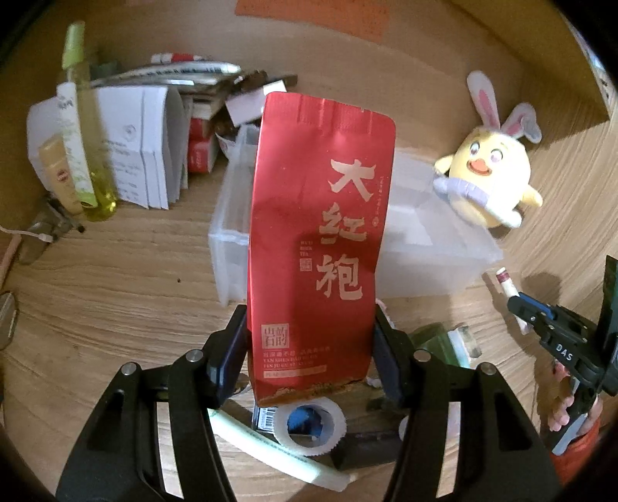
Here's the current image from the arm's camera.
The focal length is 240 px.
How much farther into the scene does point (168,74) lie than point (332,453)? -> 0.053 metres.
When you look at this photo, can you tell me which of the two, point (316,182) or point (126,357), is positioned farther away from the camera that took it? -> Point (126,357).
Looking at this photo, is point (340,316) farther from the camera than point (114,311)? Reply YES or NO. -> NO.
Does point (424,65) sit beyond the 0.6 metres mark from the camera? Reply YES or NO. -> NO.
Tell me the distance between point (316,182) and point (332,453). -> 0.145 metres.
